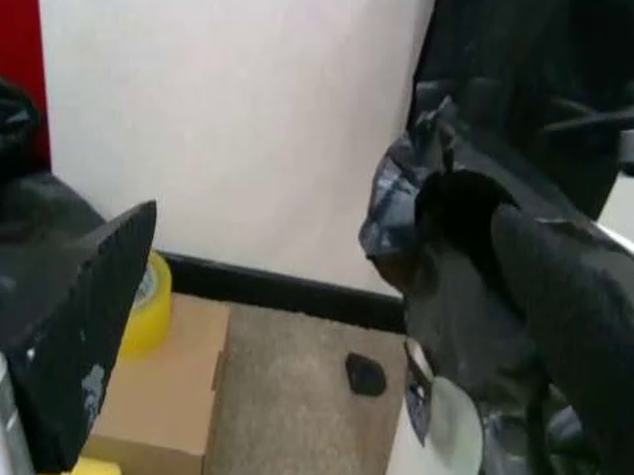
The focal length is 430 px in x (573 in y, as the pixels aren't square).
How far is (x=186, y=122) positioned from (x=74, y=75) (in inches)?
6.08

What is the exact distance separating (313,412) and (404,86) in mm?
349

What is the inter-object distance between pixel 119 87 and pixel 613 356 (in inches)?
23.25

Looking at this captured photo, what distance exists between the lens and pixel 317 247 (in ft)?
2.155

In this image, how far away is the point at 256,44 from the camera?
21.21 inches

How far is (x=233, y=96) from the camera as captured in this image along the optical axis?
0.563 meters

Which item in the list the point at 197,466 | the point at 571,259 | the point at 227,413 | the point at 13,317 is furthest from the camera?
the point at 227,413

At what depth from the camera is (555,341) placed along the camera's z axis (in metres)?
0.100

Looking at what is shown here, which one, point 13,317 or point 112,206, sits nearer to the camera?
point 13,317

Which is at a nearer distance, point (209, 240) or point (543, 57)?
point (543, 57)

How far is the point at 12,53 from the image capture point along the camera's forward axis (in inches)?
25.56

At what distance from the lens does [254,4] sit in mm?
520

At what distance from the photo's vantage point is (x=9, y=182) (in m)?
0.579

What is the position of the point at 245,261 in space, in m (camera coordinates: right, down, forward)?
(-0.112, 0.029, 0.662)

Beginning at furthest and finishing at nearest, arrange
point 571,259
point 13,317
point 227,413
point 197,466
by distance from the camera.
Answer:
point 227,413, point 197,466, point 571,259, point 13,317

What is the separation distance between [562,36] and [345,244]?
0.341 meters

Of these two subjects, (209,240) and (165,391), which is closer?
(165,391)

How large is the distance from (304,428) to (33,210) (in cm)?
42.3

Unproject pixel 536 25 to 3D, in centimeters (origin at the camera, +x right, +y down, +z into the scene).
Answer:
(26.0, -18.8, 51.2)

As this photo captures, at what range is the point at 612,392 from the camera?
8.4 centimetres

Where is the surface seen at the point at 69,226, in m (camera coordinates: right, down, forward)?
(-0.328, -0.011, 0.542)

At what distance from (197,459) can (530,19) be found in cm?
52.8

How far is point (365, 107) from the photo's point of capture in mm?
577
